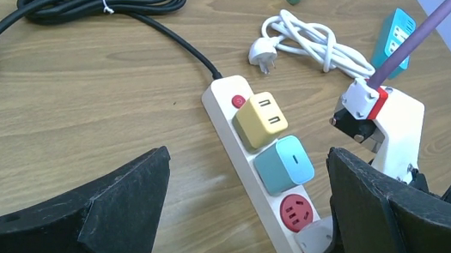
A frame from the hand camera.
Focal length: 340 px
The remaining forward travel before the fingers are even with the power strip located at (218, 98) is 14.8 centimeters.
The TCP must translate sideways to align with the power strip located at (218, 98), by 3.7 centimeters left.
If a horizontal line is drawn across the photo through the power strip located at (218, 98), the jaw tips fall below it.
